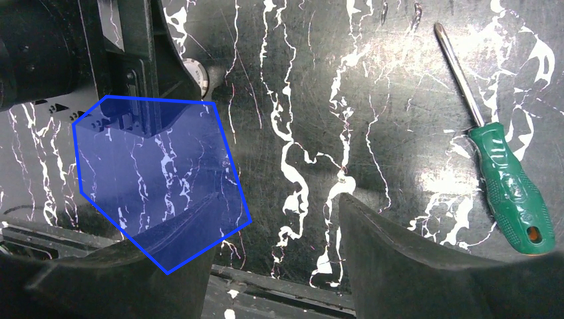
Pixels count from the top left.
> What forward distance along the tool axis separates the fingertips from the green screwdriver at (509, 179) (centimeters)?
2 centimetres.
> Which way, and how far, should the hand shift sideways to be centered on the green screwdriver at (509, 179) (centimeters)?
14 centimetres right.
